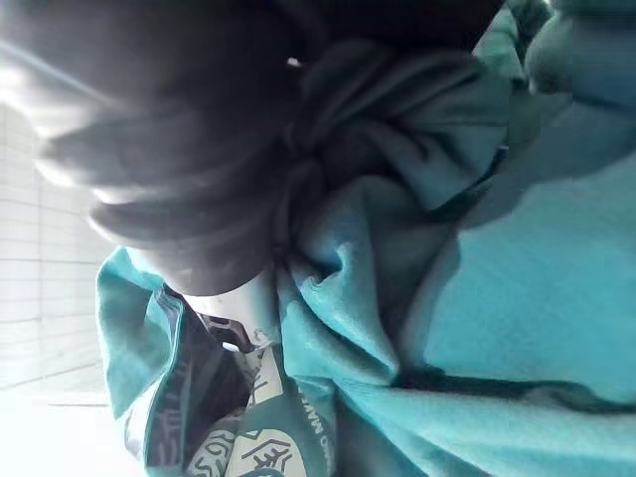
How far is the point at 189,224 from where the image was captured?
2.07 inches

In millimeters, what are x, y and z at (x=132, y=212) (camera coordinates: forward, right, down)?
(49, -29, -6)

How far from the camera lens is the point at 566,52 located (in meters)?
0.062

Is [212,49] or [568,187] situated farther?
[568,187]

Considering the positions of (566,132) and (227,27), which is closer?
(227,27)

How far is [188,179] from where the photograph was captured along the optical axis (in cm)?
6.0

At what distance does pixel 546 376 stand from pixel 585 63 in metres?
0.064

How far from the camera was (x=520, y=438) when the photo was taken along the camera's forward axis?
2.13 inches

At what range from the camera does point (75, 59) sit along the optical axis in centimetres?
3.0

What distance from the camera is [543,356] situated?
0.060 meters

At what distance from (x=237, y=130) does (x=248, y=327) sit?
0.051 m

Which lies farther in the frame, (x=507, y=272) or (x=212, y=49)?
(x=507, y=272)

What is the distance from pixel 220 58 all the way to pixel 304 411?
7.8cm

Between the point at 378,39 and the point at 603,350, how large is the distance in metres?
0.072

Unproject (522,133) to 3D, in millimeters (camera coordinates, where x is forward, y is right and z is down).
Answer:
(64, 46, -25)

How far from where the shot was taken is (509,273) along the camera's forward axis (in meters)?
0.060

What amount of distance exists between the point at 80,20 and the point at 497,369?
0.084 m

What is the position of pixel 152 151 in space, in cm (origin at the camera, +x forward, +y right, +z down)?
(5.4, -2.8, -1.7)

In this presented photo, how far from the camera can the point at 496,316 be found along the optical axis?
6.1 centimetres

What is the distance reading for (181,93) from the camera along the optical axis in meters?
0.051

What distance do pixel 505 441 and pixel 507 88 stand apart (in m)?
0.070
